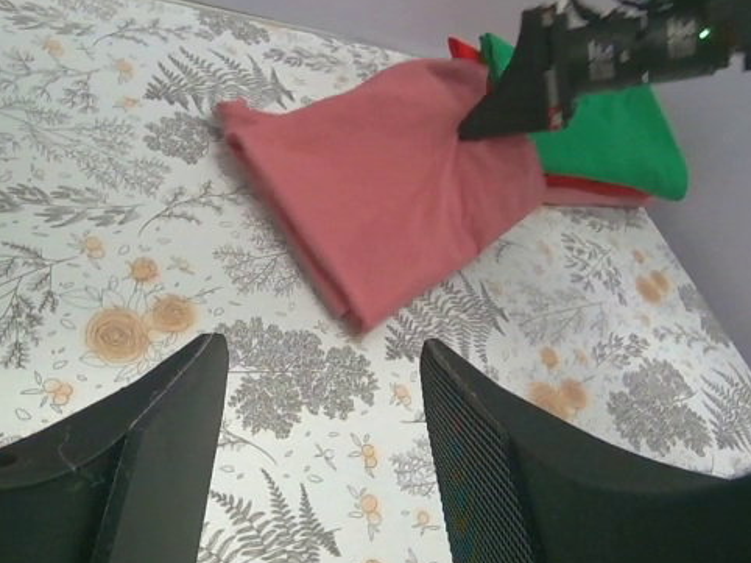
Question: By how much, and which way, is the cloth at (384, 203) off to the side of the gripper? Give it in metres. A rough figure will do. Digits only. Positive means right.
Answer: 0.05

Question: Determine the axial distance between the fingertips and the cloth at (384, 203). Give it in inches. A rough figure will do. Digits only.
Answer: 12

